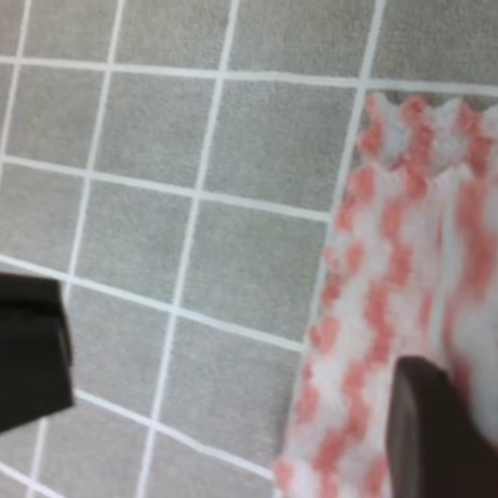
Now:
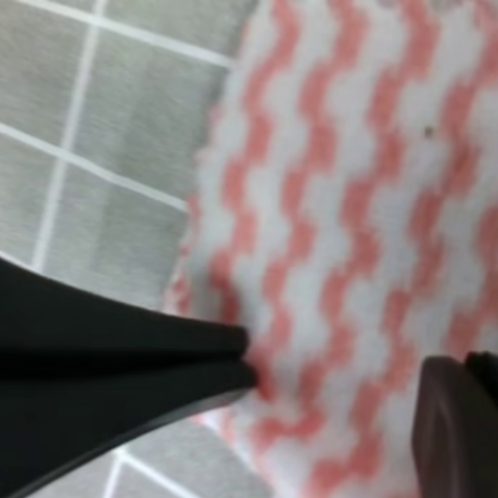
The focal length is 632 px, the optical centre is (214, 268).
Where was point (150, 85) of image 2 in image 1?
[253, 243]
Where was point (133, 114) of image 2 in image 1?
[239, 268]
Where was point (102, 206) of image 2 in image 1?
[214, 353]
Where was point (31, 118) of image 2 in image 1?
[145, 281]
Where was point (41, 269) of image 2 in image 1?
[155, 418]
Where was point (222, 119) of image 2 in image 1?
[322, 264]
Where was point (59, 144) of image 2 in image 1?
[172, 301]
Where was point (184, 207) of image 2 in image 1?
[293, 346]
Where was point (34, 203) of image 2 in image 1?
[149, 357]
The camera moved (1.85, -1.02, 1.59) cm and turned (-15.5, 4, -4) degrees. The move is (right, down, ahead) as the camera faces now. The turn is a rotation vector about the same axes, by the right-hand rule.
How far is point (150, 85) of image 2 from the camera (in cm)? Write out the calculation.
Match in image 1: (253, 243)
Lens distortion: small
Without the rotation = (253, 243) rotated by (15.5, -4, 4) degrees = (217, 67)
Shift in x = 217 - 150 = 67 px
Pixels from centre = 217 - 214 = 3 px
Depth = (focal length × move right - pixels from centre × move ahead) / shift = (632 × 1.85 - 3 × 1.59) / 67 = (1169.2 - 4.77) / 67 = 1164.43 / 67 = 17.4 cm
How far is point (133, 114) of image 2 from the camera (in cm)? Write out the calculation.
Match in image 1: (239, 268)
Lens distortion: small
Without the rotation = (239, 268) rotated by (15.5, -4, 4) degrees = (201, 93)
Shift in x = 201 - 133 = 68 px
Pixels from centre = 201 - 214 = -13 px
Depth = (focal length × move right - pixels from centre × move ahead) / shift = (632 × 1.85 - (-13) × 1.59) / 68 = (1169.2 - (-20.67)) / 68 = 1189.87 / 68 = 17.5 cm
